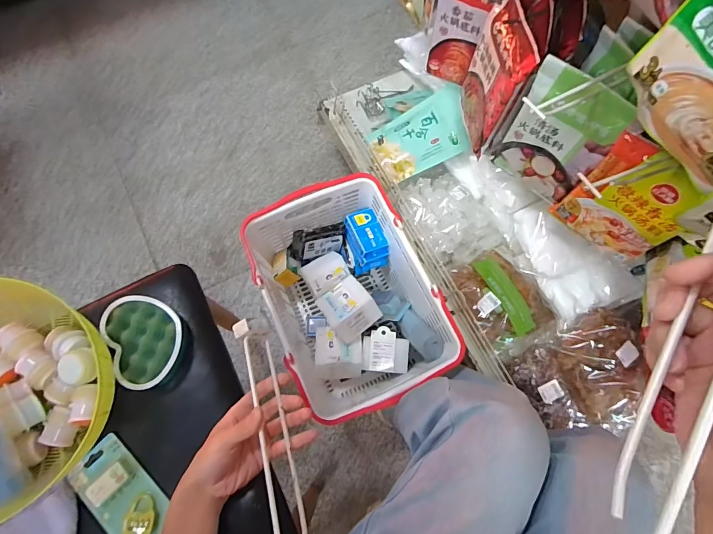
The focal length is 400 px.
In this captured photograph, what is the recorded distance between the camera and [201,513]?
0.435 m

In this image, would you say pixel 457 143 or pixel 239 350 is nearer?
pixel 457 143

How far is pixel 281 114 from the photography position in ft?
3.845

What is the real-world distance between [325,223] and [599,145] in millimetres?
538

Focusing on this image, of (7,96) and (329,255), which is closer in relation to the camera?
(329,255)

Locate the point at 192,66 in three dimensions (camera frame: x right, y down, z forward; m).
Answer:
(-0.504, -0.616, 1.228)

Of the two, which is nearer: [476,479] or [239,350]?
[476,479]

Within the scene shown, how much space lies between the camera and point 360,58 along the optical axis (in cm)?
123.3

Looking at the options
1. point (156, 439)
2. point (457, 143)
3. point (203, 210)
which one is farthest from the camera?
point (203, 210)

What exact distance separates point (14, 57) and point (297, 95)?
846 mm

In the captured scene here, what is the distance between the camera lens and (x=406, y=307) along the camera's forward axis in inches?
34.56

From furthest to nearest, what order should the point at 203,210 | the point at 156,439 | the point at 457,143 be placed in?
the point at 203,210
the point at 457,143
the point at 156,439

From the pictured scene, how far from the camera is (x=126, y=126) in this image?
3.716 feet

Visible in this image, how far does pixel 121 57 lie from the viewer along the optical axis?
3.913 feet

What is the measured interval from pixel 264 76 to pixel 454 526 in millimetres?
1233

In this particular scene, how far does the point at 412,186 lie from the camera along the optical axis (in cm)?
87.1

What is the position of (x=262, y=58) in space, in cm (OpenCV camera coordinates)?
(-29.0, -64.5, 123.9)

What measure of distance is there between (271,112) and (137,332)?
0.853 m

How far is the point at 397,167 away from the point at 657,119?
0.520m

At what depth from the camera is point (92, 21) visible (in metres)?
1.261

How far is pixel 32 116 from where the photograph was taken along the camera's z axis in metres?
1.125

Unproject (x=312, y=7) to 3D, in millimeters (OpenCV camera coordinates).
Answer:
(-144, -844, 1302)

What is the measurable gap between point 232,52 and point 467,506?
1.332 m
